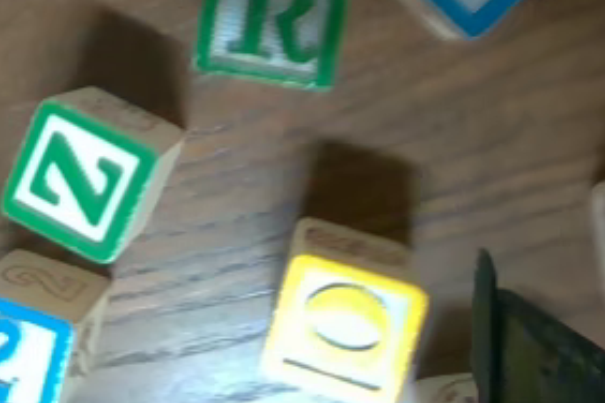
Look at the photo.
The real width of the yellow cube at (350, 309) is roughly 0.030 meters.
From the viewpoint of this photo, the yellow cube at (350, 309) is 0.149 meters away.
